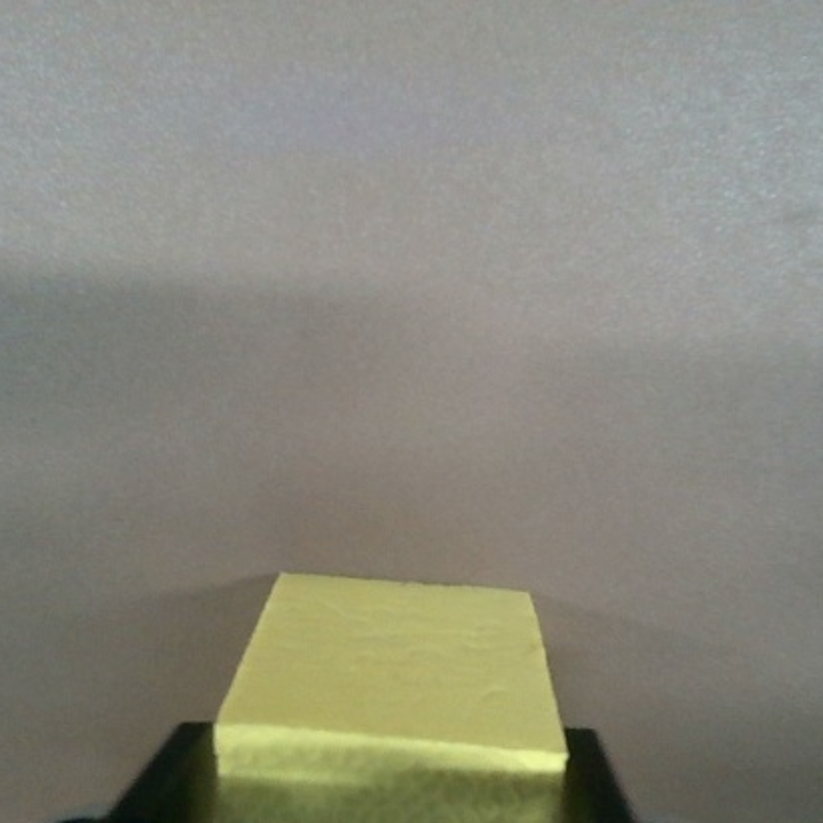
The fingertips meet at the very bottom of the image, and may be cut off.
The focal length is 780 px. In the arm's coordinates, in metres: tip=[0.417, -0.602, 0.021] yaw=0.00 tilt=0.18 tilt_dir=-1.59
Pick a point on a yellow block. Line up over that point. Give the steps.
Yellow block: at (388, 773)
Where the gripper would land: (387, 784)
Gap right in the picture ≈ 0.004 m
Gap up in the picture ≈ 0.027 m
Picture right, in the arm's axes = (cos(yaw), sin(yaw)) = (cos(0.00), sin(0.00)) = (1.000, 0.000)
Picture up, in the arm's axes = (-sin(yaw), cos(yaw)) = (0.000, 1.000)
Move = gap right * picture right + gap up * picture up = 0.004 * (1.000, 0.000) + 0.027 * (0.000, 1.000) = (0.004, 0.027) m
Target = tip + move = (0.417, -0.602) + (0.004, 0.027) = (0.421, -0.575) m
Distance to move = sqrt(0.004^2 + 0.027^2) = 0.027 m
Lined up before the move (within 0.02 m)? 0.027 >= 0.02, so no
